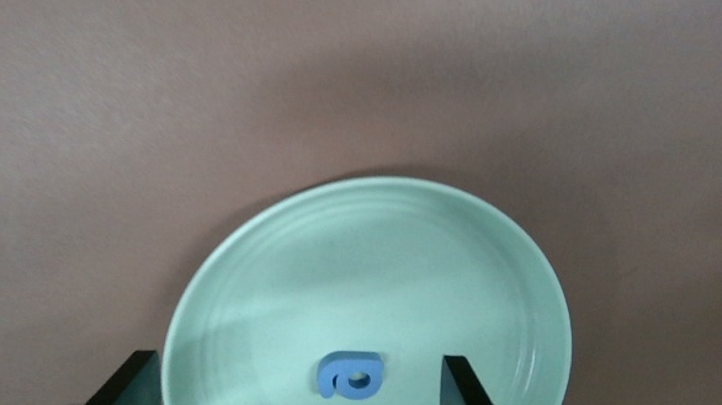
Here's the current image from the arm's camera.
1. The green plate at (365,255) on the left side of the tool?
no
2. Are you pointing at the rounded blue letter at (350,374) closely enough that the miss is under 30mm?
no
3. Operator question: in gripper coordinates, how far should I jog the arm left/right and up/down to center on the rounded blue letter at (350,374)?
Move 2.0cm to the right and 3.8cm down.
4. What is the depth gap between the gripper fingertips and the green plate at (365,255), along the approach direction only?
That'd be 7.7cm.
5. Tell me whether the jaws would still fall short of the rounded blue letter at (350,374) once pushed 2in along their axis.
yes
